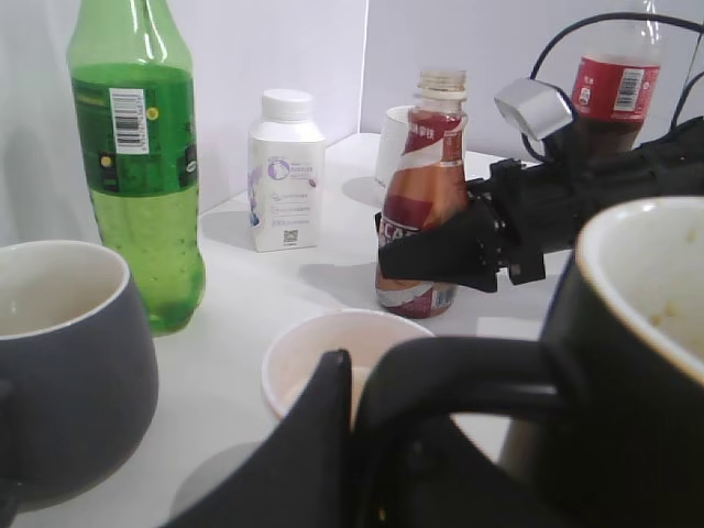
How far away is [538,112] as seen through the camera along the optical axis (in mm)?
293

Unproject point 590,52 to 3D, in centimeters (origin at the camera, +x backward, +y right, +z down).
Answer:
(-45.3, 19.7, -16.0)

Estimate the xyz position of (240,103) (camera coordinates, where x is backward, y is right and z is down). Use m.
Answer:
(-0.508, -0.105, -0.132)

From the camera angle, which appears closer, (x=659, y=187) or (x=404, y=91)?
(x=659, y=187)

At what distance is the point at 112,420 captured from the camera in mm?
231

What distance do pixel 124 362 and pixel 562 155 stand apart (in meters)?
0.24

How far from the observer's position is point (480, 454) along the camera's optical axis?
7.8cm

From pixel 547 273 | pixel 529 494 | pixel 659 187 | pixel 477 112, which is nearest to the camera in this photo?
pixel 529 494

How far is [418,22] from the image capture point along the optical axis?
70.6 centimetres

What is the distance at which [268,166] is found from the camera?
40.5 cm

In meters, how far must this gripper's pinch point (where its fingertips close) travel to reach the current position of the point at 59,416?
0.15

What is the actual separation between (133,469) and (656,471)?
0.798ft

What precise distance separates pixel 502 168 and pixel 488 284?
0.07 m

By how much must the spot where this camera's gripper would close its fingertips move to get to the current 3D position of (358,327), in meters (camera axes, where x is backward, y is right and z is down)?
(-0.090, 0.000, 0.000)

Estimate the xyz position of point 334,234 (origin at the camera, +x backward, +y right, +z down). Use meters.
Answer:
(-0.472, -0.015, -0.009)

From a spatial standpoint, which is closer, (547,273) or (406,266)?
(406,266)

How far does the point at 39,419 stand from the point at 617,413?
210mm

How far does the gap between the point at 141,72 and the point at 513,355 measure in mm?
249

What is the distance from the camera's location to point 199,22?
435mm

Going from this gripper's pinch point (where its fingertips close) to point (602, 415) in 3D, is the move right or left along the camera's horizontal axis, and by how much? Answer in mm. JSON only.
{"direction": "right", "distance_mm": 28}

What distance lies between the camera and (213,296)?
1.230 ft

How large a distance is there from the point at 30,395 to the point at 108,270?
0.221ft

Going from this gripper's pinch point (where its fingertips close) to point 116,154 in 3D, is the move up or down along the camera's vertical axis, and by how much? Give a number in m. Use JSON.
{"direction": "up", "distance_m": 0.078}

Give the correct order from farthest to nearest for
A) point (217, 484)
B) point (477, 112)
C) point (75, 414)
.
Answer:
point (477, 112), point (217, 484), point (75, 414)

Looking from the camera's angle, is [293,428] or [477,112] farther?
[477,112]

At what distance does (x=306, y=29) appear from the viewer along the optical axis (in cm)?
58.9

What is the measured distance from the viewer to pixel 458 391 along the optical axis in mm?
72
